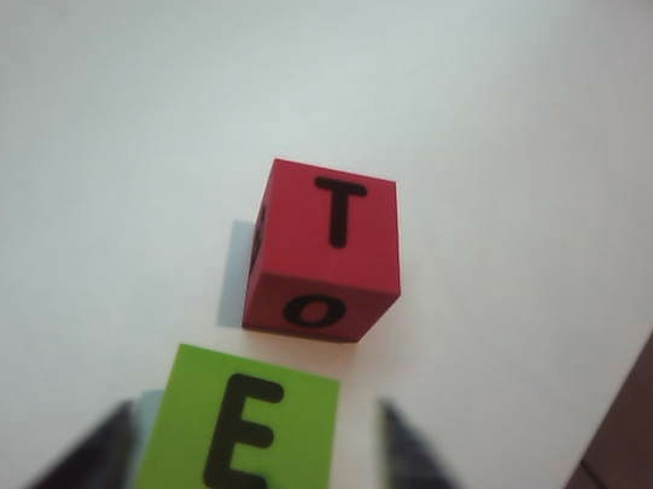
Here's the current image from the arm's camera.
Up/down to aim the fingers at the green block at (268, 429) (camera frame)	Down.
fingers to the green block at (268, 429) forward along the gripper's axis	4.0 centimeters.
